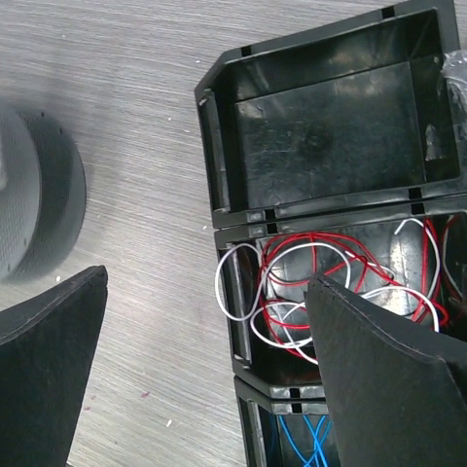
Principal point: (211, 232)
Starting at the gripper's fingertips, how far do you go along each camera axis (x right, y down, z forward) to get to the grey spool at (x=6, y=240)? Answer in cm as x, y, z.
(-18.0, -1.1, 18.8)

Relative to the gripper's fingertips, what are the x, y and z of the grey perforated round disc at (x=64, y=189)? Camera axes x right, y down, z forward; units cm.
(-14.3, -6.1, 22.7)

